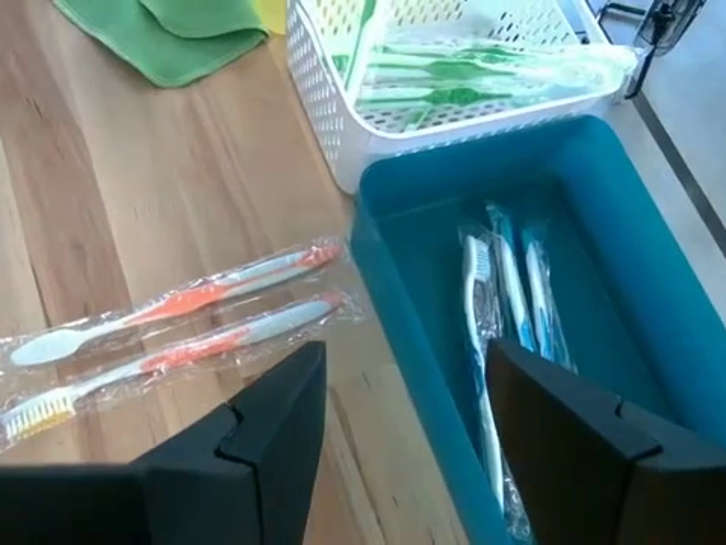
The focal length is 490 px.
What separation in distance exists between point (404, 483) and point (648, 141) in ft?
5.695

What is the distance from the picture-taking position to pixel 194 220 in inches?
11.87

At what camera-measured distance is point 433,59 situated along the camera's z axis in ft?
1.027

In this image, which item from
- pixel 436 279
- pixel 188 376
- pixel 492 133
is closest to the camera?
pixel 188 376

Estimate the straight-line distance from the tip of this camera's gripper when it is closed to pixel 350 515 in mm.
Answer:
195

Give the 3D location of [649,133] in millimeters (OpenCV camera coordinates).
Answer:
(973, -470, 1641)

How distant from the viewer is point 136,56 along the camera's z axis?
32.3 cm

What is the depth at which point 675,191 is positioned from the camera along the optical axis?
5.196 feet

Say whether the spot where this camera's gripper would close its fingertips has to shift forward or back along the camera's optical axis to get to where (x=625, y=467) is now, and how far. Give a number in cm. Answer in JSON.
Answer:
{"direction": "back", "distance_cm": 5.1}

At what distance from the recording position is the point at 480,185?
34.5cm

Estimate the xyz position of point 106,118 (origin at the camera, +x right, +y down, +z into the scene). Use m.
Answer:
(-0.162, -0.097, 0.310)

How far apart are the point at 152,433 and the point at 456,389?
0.572ft

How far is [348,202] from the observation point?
0.331 meters

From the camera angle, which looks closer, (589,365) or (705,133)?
(589,365)

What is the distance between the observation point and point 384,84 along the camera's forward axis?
0.326 m

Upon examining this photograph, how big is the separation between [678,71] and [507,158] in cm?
193.1

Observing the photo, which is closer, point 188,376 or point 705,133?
point 188,376

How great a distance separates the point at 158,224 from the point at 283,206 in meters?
0.077

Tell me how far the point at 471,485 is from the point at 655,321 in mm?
181

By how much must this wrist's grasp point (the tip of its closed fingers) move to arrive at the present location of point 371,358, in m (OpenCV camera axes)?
(-0.007, 0.034, 0.190)

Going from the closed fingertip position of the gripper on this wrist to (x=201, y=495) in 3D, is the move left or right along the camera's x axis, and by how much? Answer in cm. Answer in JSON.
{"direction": "left", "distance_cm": 2.6}

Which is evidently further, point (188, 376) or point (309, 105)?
point (309, 105)

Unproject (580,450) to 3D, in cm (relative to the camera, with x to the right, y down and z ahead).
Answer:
(3.1, 2.5, 6.9)

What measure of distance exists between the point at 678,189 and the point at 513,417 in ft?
6.006

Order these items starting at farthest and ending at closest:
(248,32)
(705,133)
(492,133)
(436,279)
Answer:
(705,133), (248,32), (436,279), (492,133)

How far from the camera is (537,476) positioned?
81 mm

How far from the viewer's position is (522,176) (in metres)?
0.356
